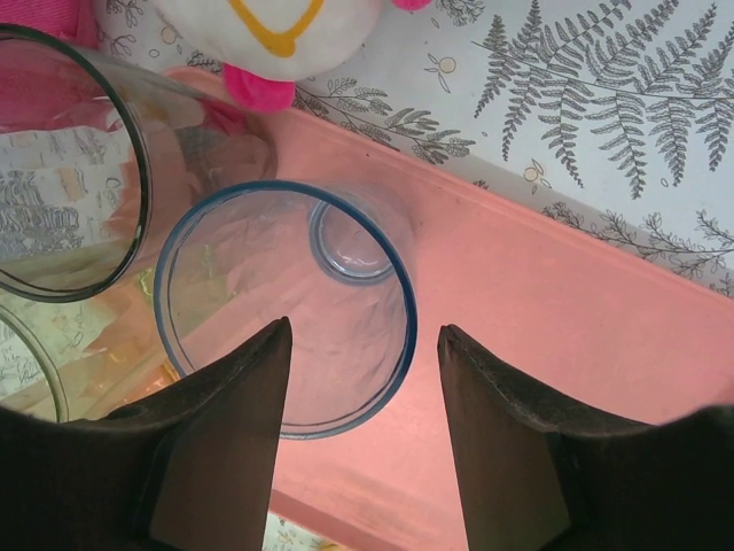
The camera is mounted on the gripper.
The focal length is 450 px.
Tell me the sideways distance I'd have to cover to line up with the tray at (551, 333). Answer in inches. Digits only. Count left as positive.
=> -4.3
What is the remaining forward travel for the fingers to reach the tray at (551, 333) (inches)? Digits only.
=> 2.5
